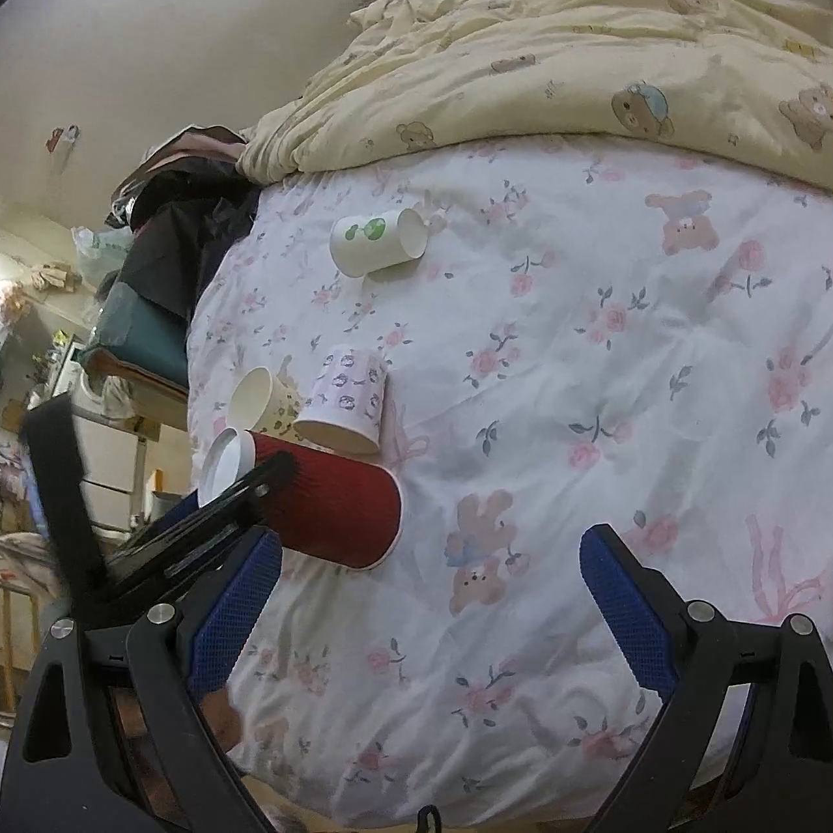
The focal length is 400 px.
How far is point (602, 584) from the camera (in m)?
0.096
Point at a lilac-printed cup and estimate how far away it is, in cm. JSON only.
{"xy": [339, 417], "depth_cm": 28.1}
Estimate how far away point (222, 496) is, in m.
0.163
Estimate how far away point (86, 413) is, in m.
2.002
